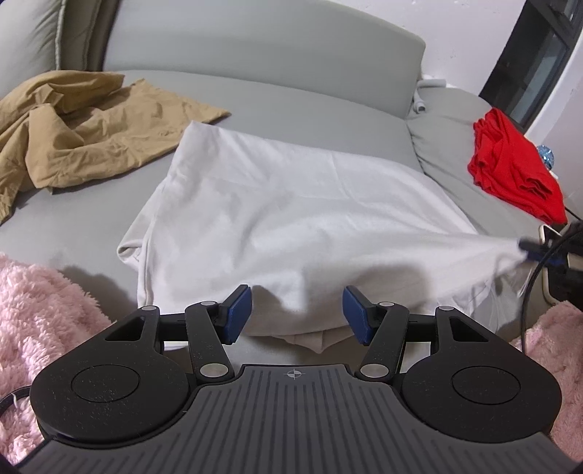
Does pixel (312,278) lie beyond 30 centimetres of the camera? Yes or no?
No
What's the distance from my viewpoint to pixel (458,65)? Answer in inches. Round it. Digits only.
28
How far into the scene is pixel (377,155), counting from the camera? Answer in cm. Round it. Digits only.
48
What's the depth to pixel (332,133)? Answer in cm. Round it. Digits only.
49
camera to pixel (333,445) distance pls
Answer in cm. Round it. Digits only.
4
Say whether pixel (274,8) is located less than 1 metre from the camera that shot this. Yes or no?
Yes
